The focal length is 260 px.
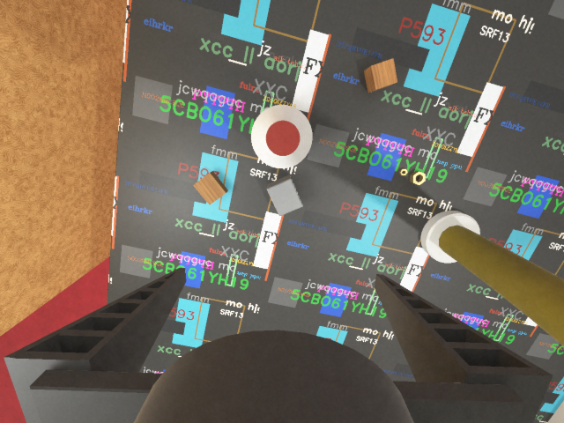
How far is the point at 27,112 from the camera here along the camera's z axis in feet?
1.732

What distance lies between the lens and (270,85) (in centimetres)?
37.8

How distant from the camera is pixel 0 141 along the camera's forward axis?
489 mm

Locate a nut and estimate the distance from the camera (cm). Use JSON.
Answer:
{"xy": [419, 180], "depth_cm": 41.7}

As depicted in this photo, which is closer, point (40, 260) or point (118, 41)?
point (40, 260)

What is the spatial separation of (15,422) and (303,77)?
2355 millimetres

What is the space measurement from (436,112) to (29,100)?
0.763 metres

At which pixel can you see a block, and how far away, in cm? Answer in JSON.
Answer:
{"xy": [284, 195], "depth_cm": 38.4}

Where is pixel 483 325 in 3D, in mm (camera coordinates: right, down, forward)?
(395, 224, 507)

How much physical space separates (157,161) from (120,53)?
598 mm

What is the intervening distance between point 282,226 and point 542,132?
433 millimetres

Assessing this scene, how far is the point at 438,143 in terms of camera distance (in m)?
0.405

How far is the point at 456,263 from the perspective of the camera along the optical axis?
46.6 cm

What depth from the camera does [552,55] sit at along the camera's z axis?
1.222 ft

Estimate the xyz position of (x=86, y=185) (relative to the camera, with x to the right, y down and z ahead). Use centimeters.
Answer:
(-56.8, -7.6, 75.3)

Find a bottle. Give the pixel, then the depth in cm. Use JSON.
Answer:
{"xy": [281, 137], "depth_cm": 22.5}

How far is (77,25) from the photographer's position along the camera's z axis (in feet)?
1.955

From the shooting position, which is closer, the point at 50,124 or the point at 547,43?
the point at 547,43

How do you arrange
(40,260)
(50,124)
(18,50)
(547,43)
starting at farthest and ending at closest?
(40,260) → (50,124) → (18,50) → (547,43)

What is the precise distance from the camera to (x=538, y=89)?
385 millimetres

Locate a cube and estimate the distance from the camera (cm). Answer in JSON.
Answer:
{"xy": [381, 75], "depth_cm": 34.9}
